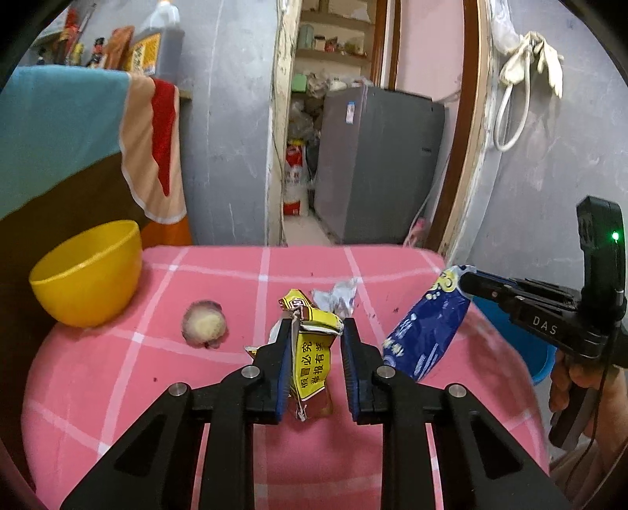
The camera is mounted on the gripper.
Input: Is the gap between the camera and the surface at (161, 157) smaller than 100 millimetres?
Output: No.
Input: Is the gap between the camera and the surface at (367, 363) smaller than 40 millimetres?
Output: No.
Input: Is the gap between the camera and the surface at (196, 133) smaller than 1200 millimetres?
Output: Yes.
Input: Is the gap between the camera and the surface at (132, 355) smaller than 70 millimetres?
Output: No.
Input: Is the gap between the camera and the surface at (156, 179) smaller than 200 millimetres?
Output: No.
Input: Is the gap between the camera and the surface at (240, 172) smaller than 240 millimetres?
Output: No.
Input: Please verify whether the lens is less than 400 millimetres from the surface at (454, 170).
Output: No.
